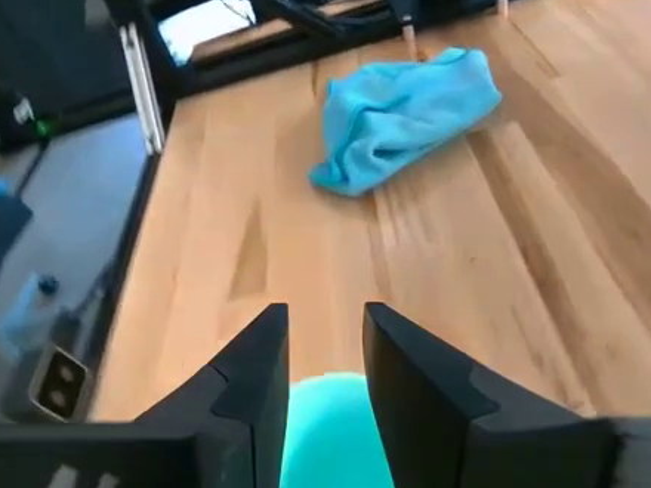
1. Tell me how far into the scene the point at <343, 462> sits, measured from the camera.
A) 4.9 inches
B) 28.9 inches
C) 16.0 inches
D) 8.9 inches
D
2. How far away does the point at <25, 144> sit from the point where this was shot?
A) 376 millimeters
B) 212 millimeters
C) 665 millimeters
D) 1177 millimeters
C
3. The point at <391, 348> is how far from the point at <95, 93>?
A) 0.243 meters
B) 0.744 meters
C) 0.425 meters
B
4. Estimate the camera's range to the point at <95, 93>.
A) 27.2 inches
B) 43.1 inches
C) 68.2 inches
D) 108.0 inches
A
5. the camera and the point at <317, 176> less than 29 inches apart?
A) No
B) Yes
B
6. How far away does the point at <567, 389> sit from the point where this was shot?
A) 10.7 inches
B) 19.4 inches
A
